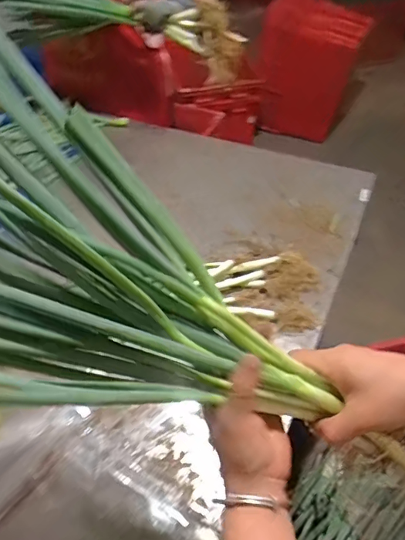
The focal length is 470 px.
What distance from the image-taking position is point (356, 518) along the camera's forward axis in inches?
35.80

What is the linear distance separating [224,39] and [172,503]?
1.009 meters

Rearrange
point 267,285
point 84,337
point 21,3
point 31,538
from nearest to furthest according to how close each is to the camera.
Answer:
point 84,337, point 31,538, point 267,285, point 21,3

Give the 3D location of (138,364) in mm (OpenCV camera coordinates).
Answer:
(-50, 74, 369)

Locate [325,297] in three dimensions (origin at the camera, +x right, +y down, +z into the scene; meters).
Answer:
(0.212, 0.047, 0.814)

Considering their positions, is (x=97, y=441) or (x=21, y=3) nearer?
(x=97, y=441)

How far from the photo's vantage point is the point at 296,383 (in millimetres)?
390

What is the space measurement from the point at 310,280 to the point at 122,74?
85.0 centimetres

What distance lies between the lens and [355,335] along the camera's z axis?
2.091 m

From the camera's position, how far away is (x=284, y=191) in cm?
99.3

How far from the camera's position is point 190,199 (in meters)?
1.028

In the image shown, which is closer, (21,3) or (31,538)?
(31,538)

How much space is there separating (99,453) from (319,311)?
0.424 metres

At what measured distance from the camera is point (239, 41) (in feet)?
3.689

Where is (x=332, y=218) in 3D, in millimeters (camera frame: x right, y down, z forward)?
(260, -103, 947)

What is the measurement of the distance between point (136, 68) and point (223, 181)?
48.3 centimetres

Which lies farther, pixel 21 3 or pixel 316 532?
pixel 21 3

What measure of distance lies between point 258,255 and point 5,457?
52.7cm

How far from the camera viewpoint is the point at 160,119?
1.413 m

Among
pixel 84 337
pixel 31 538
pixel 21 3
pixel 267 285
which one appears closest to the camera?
pixel 84 337

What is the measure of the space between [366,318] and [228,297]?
57.41 inches

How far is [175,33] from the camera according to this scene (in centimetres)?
116.9

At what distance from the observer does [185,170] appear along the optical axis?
1052 mm
